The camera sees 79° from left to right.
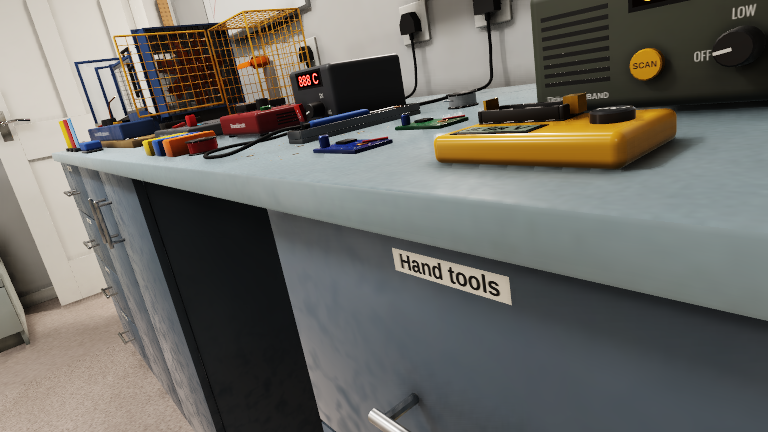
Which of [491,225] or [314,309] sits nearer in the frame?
[491,225]

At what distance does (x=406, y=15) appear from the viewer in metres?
1.017

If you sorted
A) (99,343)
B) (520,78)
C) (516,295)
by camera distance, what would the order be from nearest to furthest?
(516,295), (520,78), (99,343)

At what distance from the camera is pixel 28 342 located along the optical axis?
2.208m

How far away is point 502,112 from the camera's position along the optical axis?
0.297 m

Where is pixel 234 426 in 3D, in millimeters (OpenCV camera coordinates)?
(-337, 474, 1043)

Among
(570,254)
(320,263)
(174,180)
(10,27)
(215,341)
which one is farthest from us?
(10,27)

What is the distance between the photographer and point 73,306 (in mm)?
2589

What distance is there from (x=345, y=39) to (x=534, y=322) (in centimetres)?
115.9

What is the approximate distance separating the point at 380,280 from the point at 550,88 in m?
0.223

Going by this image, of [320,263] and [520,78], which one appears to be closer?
[320,263]

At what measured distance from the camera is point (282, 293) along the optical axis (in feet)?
3.555

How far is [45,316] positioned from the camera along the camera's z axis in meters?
2.517

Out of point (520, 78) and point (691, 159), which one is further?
point (520, 78)

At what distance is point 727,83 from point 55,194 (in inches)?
118.47

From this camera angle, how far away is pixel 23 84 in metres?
2.392

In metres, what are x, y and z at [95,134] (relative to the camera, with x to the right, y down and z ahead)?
(-0.906, -0.256, 1.455)

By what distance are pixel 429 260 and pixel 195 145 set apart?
0.486 meters

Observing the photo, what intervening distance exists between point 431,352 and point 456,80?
2.665 feet

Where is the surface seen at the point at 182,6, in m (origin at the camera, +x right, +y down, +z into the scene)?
(-0.865, -0.900, 1.990)

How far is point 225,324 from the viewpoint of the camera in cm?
100.2

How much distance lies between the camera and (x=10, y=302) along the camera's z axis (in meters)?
2.132
